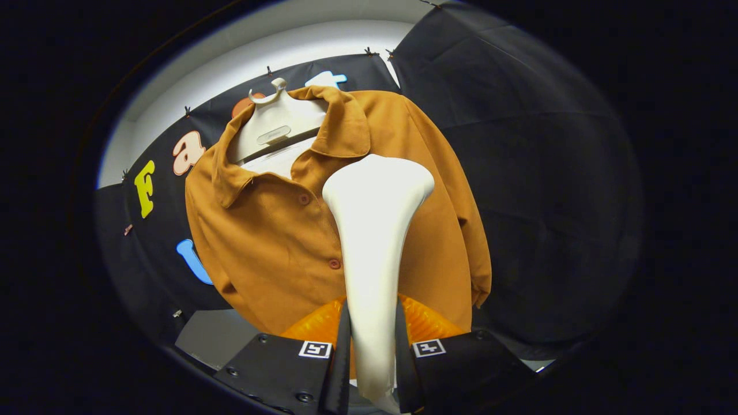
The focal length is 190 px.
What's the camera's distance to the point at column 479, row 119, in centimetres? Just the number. 54.1
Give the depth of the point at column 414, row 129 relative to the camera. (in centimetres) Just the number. 23.6
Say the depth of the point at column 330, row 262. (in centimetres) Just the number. 23.2
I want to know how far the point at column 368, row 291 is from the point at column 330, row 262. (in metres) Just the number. 0.136
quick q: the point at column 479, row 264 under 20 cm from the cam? no
